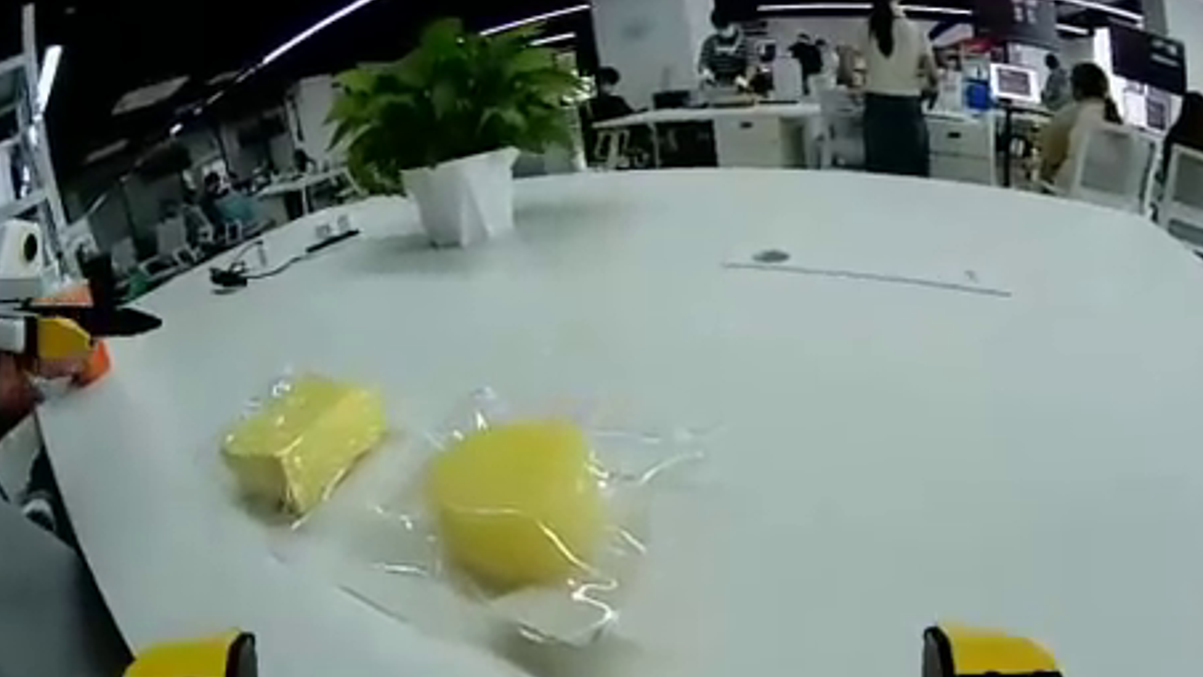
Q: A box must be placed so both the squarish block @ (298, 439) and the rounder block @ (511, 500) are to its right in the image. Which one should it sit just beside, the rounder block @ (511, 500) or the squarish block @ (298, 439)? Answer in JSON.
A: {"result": "the squarish block"}
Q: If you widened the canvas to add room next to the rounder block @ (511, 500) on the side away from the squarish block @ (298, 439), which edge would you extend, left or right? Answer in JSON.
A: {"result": "right"}
